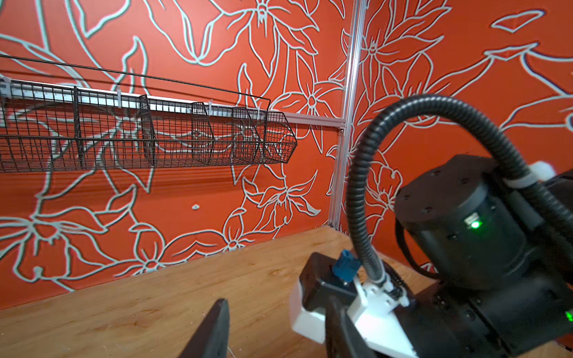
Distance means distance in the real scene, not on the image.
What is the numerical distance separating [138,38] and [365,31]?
2.453 ft

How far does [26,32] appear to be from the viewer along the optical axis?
376mm

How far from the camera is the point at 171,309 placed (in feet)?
1.519

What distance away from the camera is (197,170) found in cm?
63.0

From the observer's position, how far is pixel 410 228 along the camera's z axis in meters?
0.162

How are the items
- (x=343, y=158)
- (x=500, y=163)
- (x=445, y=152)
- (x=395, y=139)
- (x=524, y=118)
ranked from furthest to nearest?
(x=343, y=158), (x=395, y=139), (x=445, y=152), (x=524, y=118), (x=500, y=163)

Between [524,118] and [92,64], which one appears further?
[524,118]

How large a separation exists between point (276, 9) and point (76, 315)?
82.6cm

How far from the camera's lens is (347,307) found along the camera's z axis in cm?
16.1

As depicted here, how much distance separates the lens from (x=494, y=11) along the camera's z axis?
59.8cm

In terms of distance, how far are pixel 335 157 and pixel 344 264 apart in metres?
0.834

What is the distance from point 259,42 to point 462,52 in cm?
55.7

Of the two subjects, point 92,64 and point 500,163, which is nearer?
point 500,163

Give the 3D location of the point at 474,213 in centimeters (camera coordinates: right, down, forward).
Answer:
(10.6, 1.8, 13.7)

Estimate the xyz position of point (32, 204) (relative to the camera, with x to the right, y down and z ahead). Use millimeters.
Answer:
(-512, 49, 438)

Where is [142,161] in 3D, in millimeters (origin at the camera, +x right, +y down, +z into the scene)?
(-314, -36, 486)

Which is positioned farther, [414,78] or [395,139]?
[395,139]

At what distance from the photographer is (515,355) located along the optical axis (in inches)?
6.23

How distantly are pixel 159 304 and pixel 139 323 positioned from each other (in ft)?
0.165

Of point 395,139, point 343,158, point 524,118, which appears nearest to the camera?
point 524,118

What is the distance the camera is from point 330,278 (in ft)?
0.529

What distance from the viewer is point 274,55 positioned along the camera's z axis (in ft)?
2.253

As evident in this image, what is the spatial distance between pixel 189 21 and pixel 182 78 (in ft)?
0.396
